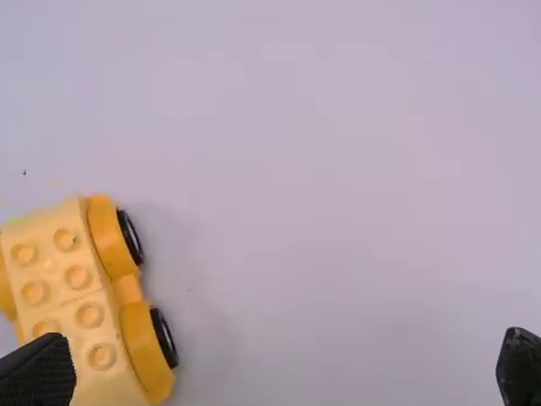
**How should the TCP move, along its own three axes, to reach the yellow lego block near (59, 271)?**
8.6 cm left; 2.8 cm down; 6.8 cm forward

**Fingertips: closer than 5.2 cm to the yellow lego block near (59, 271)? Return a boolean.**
False

